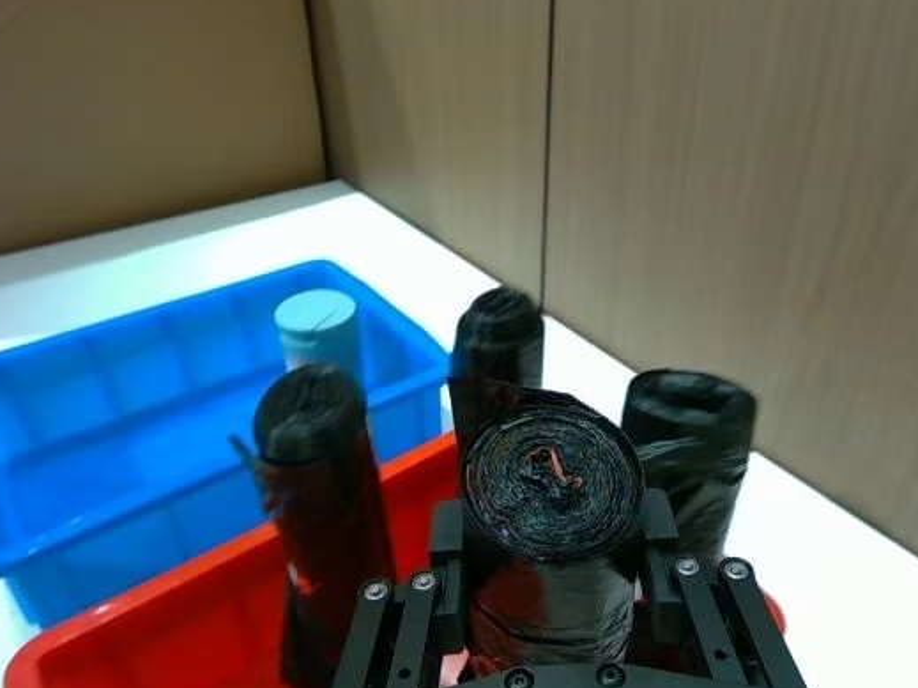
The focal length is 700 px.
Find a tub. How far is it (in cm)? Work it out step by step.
Location: (317, 328)
Endpoints: (279, 338), (359, 333)
Span in the image = sqrt((359 - 279)^2 + (338 - 333)^2) = 80 px
Actual span ≈ 4.7 cm
Distance from the camera = focal length * actual span / span in the image = 700 * 4.7 / 80 = 41.1 cm
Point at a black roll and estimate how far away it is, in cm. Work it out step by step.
Location: (549, 489)
Endpoints: (466, 529), (637, 529)
Span in the image = 637 - 466 = 171 px
Actual span ≈ 3.5 cm
Distance from the camera = focal length * actual span / span in the image = 700 * 3.5 / 171 = 14.3 cm
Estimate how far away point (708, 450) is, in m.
0.227
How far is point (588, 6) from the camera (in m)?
0.456
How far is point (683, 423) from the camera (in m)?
0.229
